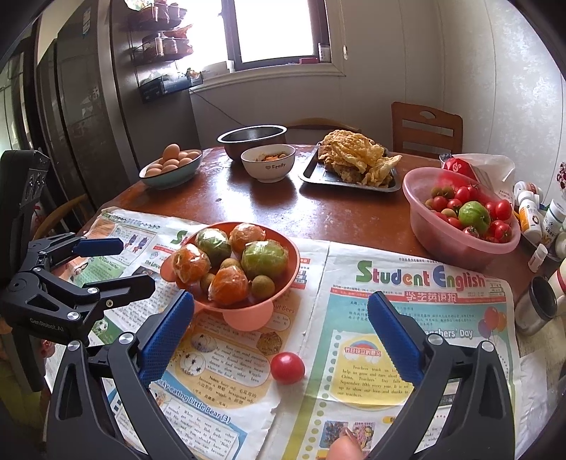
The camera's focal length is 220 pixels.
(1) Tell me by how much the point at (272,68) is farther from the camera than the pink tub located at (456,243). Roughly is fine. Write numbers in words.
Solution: seventy-four centimetres
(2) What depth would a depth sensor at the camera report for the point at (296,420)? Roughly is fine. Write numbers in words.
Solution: thirteen centimetres
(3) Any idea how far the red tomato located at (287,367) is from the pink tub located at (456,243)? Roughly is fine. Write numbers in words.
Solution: twenty-two centimetres
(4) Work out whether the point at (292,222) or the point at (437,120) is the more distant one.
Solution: the point at (437,120)
